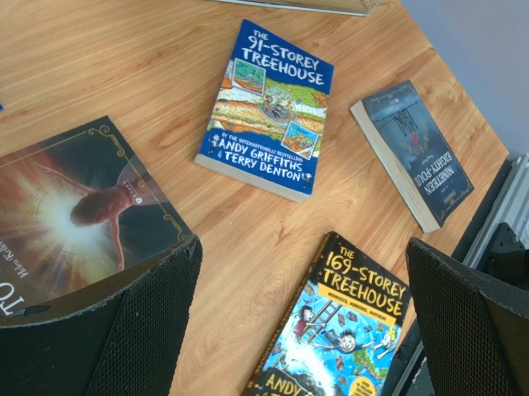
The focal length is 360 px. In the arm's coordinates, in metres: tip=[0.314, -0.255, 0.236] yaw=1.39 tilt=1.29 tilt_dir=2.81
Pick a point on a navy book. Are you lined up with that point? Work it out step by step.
Navy book: pixel (391, 113)
Going straight down, the gripper lands at: (191, 298)
Offset right in the picture ≈ 0.247 m
Offset up in the picture ≈ 0.277 m
Picture right, in the arm's axes = (cos(yaw), sin(yaw)) = (cos(1.39), sin(1.39)) = (0.180, 0.984)
Picture up, in the arm's axes = (-sin(yaw), cos(yaw)) = (-0.984, 0.180)
Move = offset right × picture right + offset up × picture up = 0.247 × (0.180, 0.984) + 0.277 × (-0.984, 0.180) = (-0.228, 0.293) m
Target = tip + move = (0.314, -0.255) + (-0.228, 0.293) = (0.086, 0.038) m
Distance to move = √((-0.228)² + 0.293²) = 0.371 m
Lined up (within 0.02 m)? 0.371 ≥ 0.02, so no
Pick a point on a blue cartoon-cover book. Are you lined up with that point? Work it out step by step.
Blue cartoon-cover book: pixel (330, 351)
Going straight down, the gripper lands at: (191, 298)
Offset right in the picture ≈ 0.143 m
Offset up in the picture ≈ -0.046 m
Picture right, in the arm's axes = (cos(yaw), sin(yaw)) = (cos(1.39), sin(1.39)) = (0.180, 0.984)
Picture up, in the arm's axes = (-sin(yaw), cos(yaw)) = (-0.984, 0.180)
Move = offset right × picture right + offset up × picture up = 0.143 × (0.180, 0.984) + (-0.046) × (-0.984, 0.180) = (0.071, 0.132) m
Target = tip + move = (0.314, -0.255) + (0.071, 0.132) = (0.385, -0.123) m
Distance to move = √(0.071² + 0.132²) = 0.150 m
Lined up (within 0.02 m)? 0.150 ≥ 0.02, so no
